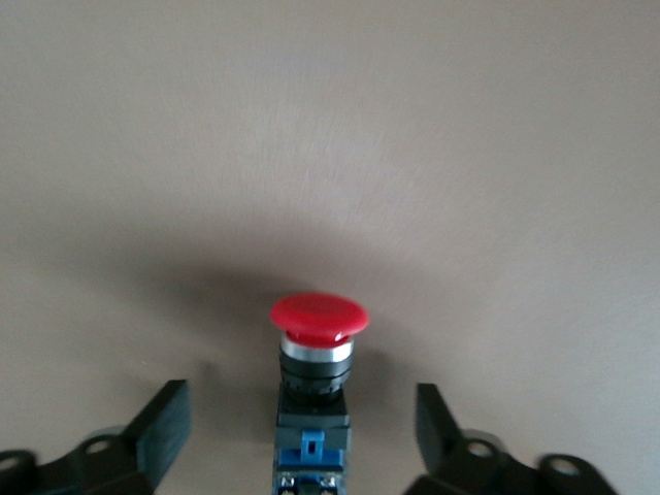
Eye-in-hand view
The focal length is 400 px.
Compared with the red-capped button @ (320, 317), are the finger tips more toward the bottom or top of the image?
bottom
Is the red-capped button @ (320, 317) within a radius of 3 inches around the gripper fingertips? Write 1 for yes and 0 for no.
1
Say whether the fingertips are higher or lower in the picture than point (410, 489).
higher
